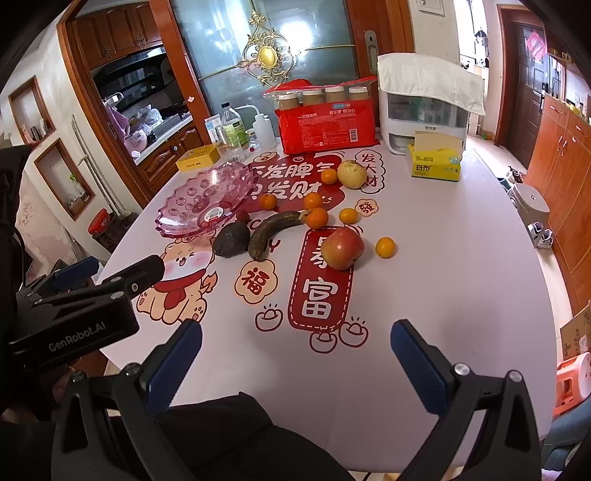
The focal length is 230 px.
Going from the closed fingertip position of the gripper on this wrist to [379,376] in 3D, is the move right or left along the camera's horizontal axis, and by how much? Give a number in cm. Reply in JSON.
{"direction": "right", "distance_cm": 10.9}

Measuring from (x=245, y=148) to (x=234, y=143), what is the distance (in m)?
0.053

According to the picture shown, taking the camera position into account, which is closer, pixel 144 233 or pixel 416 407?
pixel 416 407

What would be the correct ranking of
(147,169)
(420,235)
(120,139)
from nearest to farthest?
(420,235)
(120,139)
(147,169)

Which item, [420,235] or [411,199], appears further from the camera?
[411,199]

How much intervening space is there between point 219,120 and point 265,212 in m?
0.571

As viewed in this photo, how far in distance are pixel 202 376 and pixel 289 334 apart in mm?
158

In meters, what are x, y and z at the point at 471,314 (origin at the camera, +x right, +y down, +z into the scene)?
(0.274, 0.093, 0.268)

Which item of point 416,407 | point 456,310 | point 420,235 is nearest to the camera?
point 416,407

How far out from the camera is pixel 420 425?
19.6 centimetres

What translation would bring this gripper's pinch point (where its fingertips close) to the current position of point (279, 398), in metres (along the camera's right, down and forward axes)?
(-0.025, 0.159, 0.134)

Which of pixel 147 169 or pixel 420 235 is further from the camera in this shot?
pixel 147 169

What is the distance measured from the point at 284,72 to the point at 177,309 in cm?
78.9

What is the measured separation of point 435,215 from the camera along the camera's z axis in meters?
0.402

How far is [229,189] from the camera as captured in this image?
569 mm

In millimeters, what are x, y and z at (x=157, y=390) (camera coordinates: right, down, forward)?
(-54, 52, 63)

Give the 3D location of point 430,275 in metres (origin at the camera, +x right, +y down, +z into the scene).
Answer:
(0.223, 0.034, 0.327)

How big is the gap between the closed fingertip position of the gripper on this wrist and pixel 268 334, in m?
0.219

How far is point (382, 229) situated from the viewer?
408 millimetres

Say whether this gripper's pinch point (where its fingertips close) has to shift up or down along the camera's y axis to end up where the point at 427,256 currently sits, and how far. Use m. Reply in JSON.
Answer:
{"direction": "up", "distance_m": 0.034}

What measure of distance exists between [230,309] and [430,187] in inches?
20.02

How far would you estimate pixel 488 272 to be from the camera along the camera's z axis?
0.297 metres

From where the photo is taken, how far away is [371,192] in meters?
0.479

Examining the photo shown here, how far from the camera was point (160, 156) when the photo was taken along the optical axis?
4.580 ft

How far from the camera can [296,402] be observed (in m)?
0.257

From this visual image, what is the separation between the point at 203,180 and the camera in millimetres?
577

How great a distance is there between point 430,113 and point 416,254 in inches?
15.48
